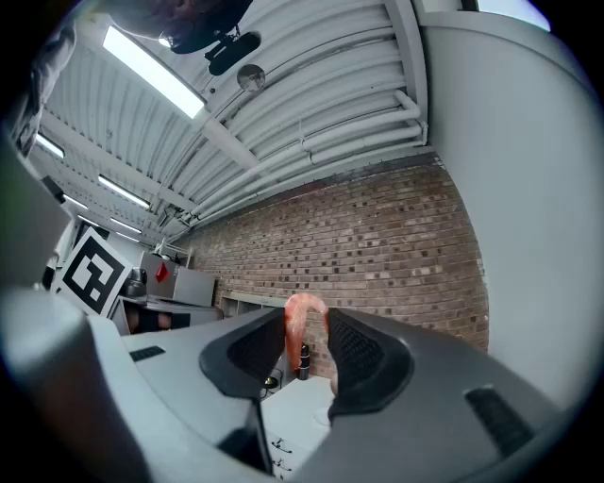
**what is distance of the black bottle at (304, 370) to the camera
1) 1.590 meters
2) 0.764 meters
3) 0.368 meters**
2

